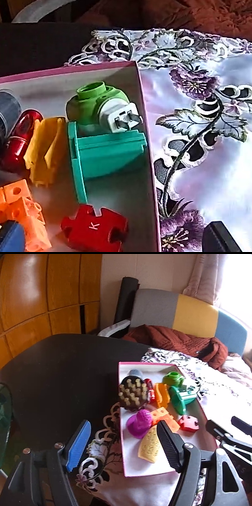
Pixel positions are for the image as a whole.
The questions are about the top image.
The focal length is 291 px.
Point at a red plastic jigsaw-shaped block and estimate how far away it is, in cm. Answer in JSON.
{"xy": [95, 230], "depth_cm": 19.1}
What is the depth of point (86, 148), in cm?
21.9
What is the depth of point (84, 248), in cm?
18.9
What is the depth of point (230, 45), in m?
0.399
